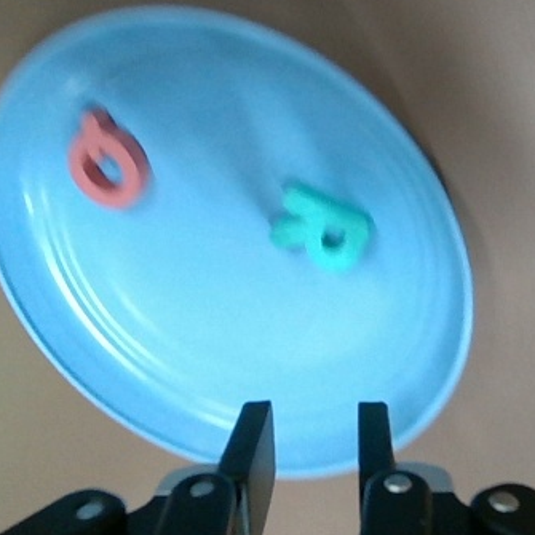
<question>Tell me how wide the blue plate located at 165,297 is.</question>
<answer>Around 0.190 meters, I'd say.</answer>
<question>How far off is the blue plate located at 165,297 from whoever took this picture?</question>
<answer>About 0.264 meters.</answer>
